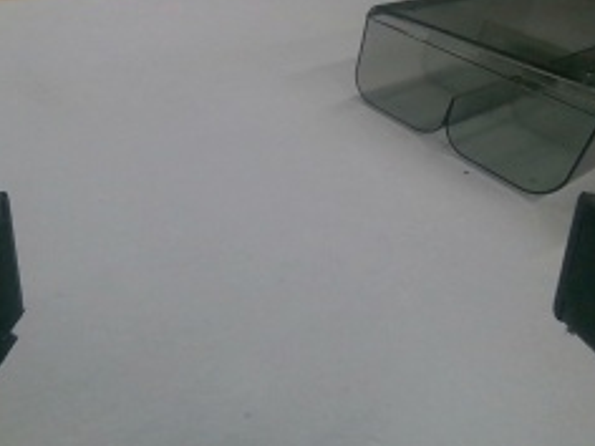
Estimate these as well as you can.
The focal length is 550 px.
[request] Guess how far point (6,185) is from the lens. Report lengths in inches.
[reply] Somewhere near 8.1 inches.
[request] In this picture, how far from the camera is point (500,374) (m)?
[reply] The depth is 0.177 meters.
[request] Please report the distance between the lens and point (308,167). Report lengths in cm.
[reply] Roughly 25.1 centimeters from the viewpoint.
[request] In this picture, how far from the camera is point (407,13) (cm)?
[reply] 28.1 centimeters.
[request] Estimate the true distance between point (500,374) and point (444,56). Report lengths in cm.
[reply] approx 15.5 centimeters
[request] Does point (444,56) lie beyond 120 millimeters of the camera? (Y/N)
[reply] Y.
